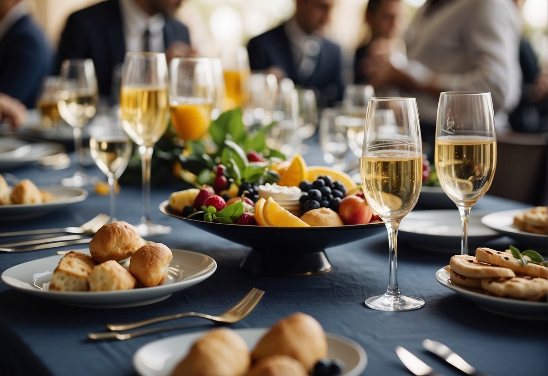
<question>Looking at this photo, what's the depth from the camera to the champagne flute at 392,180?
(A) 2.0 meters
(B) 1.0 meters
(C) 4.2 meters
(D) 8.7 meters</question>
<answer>(B)</answer>
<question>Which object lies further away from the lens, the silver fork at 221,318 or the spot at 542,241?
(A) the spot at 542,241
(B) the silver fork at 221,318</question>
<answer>(A)</answer>
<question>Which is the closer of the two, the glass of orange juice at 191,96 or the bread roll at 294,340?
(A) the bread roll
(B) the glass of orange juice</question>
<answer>(A)</answer>
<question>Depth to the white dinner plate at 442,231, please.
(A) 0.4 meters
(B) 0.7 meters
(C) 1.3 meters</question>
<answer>(C)</answer>
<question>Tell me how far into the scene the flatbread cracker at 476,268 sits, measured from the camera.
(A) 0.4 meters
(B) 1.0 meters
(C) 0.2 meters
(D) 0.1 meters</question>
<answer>(B)</answer>
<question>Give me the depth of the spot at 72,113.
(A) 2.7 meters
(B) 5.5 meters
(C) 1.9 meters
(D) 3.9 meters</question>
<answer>(C)</answer>
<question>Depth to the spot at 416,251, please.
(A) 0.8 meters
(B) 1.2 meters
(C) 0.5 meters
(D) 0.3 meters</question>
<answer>(B)</answer>
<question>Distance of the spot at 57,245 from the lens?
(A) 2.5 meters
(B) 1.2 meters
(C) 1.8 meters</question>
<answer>(B)</answer>
